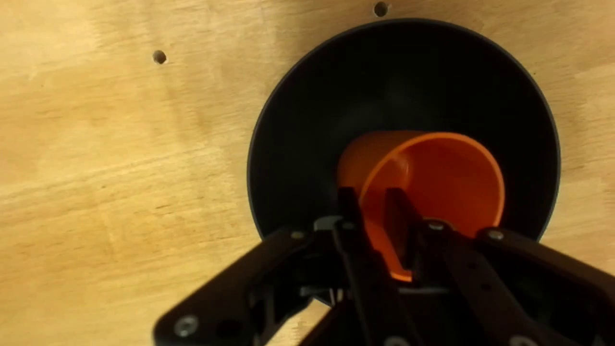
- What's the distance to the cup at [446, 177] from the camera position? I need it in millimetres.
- 203 millimetres.
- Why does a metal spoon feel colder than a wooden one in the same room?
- Metal conducts heat away from your hand faster than wood does.
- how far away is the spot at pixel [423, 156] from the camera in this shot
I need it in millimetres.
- 220 millimetres.
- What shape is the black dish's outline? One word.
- Round
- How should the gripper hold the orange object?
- Pinch its wall gently, with one finger inside and one outside, so it doesn't bend or slip.
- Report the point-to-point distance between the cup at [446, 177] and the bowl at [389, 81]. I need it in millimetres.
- 78 millimetres.
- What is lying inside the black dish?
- It is an orange cup lying on its side.
